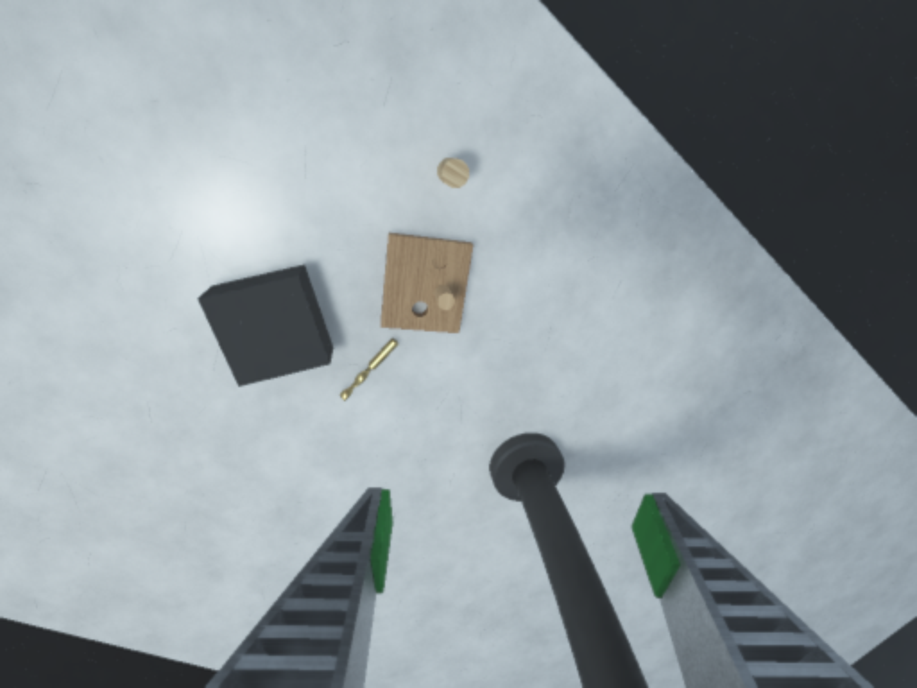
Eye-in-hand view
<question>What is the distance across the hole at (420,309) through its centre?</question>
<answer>Roughly 1.6 cm.</answer>
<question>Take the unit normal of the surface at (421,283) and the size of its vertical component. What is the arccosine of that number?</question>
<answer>Roughly 0°.</answer>
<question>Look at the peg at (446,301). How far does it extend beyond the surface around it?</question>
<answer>Roughly 2.7 cm.</answer>
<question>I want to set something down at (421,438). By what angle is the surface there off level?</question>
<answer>Roughly 0°.</answer>
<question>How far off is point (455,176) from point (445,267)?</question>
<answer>Roughly 8.6 cm.</answer>
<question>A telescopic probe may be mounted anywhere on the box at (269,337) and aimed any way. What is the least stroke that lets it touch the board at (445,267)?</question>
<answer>Roughly 5.1 cm.</answer>
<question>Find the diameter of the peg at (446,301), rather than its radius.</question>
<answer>Roughly 1.6 cm.</answer>
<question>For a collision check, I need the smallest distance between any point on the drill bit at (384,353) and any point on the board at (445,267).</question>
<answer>Roughly 1.3 cm.</answer>
